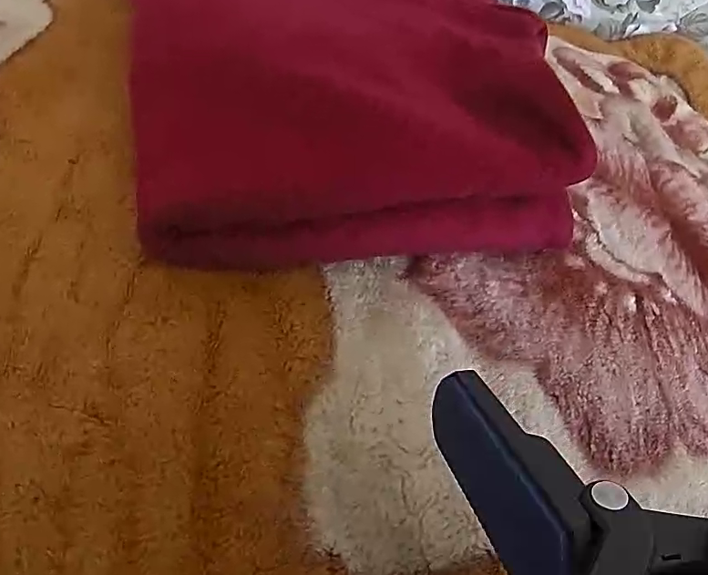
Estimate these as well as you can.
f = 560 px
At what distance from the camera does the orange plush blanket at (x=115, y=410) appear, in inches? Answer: 5.9 in
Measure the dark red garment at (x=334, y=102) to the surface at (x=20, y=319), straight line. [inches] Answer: 5.1 in
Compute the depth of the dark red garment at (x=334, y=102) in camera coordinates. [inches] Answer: 7.5 in
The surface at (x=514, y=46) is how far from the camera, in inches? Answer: 8.7 in
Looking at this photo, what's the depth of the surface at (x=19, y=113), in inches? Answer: 8.1 in
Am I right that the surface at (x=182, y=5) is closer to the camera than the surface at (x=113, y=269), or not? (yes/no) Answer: no
